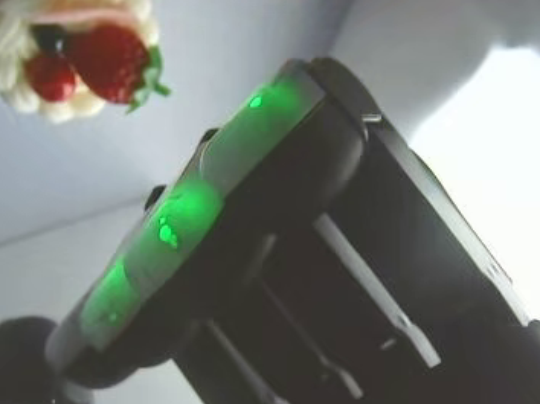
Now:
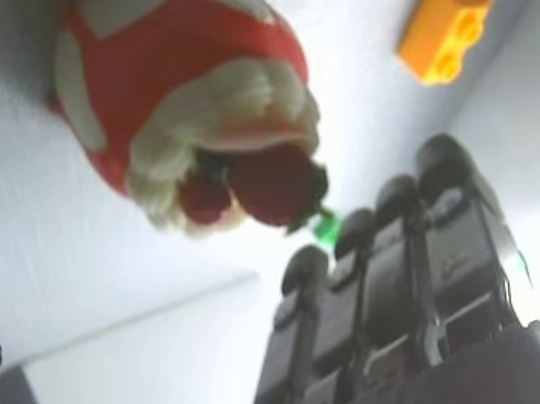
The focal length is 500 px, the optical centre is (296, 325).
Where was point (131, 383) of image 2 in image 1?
[34, 288]
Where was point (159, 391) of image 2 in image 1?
[61, 294]
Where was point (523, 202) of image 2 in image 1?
[394, 112]
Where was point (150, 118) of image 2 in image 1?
out of view
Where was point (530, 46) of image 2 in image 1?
out of view
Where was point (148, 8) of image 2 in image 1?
out of view
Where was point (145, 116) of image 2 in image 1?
out of view
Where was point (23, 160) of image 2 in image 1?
out of view
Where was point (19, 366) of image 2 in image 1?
out of view
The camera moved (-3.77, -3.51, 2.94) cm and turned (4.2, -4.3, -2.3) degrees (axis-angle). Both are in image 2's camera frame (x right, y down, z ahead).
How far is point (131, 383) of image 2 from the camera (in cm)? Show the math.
Match in image 1: (34, 288)
Lens distortion: small
Corrected for the turn = (34, 288) rotated by (-4.2, 4.3, 2.3) degrees = (82, 316)
Shift in y = 316 - 383 = -67 px
Pixels from centre = 316 - 325 = -9 px
Depth = (focal length · move down - pixels from centre · move ahead) / shift = (500 · (-3.51) - (-9) · 2.94) / (-67) = (-1755 - (-26.46)) / (-67) = -1728.54 / (-67) = 25.8 cm
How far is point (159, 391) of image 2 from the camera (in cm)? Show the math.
Match in image 1: (61, 294)
Lens distortion: small
Corrected for the turn = (61, 294) rotated by (-4.2, 4.3, 2.3) degrees = (106, 323)
Shift in y = 323 - 391 = -68 px
Pixels from centre = 323 - 325 = -2 px
Depth = (focal length · move down - pixels from centre · move ahead) / shift = (500 · (-3.51) - (-2) · 2.94) / (-68) = (-1755 - (-5.88)) / (-68) = -1749.12 / (-68) = 25.7 cm
